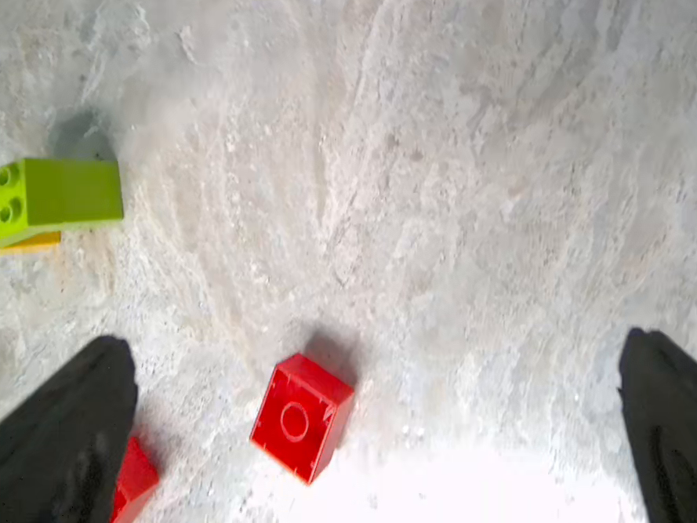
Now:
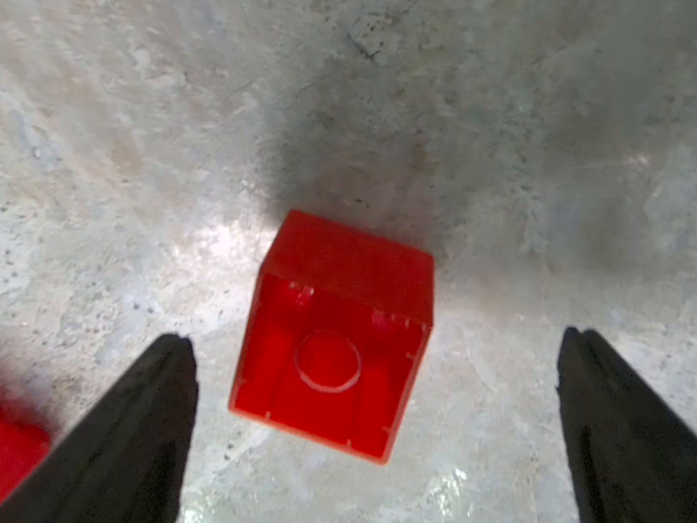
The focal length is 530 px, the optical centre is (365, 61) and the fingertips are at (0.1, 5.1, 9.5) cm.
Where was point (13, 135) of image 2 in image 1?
[193, 293]
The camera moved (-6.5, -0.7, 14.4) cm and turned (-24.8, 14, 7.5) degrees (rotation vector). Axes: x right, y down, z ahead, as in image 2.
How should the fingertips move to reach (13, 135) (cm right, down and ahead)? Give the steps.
Same point in image 1: (193, 293)
Lens distortion: small, but non-square pixels can throw off triangulation
Estimated depth ~ 11.7 cm
Right of the camera = (x - centre x) * depth / focal length = (13 - 365) * 11.7 / 530 = -7.8 cm
Down from the camera = (y - centre y) * depth / focal length = (135 - 61) * 11.7 / 530 = 1.6 cm
Offset = (right, down, depth) - fingertips = (-7.8, 1.6, 11.7) - (0.1, 5.1, 9.5) = (-7.9, -3.5, 2.2) cm
If I closed now, would that point be between the fingertips? no
